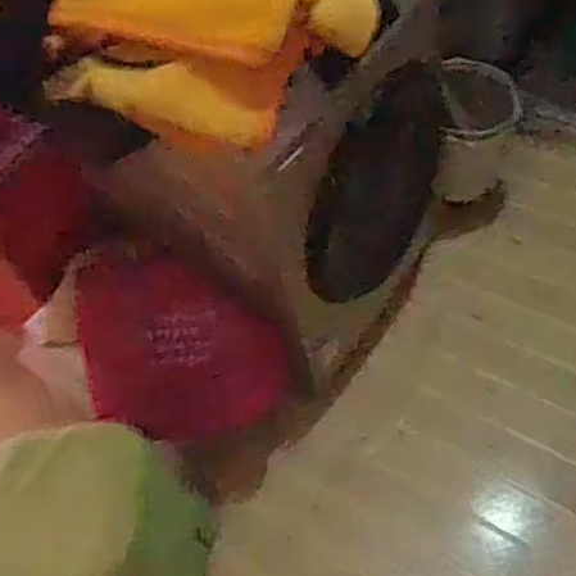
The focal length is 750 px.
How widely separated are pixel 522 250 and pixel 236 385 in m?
0.693

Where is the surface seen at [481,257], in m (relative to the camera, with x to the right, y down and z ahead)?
(0.434, -0.069, 1.658)

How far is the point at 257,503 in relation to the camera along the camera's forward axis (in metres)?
1.524

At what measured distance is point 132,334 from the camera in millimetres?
1424

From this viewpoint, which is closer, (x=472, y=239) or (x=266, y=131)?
(x=266, y=131)

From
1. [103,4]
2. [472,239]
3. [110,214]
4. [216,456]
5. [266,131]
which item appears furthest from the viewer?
[472,239]

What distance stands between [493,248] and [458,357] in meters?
0.260

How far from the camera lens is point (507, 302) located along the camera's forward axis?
1.620m

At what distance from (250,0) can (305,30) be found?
0.285ft

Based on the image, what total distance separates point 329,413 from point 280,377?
134 millimetres

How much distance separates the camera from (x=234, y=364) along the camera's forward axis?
151.0cm

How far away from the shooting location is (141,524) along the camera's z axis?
4.808 feet

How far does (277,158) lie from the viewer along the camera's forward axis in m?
1.126

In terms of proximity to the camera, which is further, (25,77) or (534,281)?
(534,281)

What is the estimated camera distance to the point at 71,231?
1.349m

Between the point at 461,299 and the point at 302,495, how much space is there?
529mm

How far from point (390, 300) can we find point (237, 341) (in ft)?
1.154

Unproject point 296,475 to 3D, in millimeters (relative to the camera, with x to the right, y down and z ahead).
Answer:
(20, 373, 1547)

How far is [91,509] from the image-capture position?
4.720 ft

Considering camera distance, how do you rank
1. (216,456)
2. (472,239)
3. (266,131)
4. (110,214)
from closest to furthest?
(266,131) → (110,214) → (216,456) → (472,239)

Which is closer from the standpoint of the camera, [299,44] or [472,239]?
[299,44]

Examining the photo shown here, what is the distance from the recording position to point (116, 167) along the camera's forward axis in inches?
52.96

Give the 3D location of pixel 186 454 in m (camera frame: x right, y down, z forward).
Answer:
(-0.189, 0.313, 1.473)
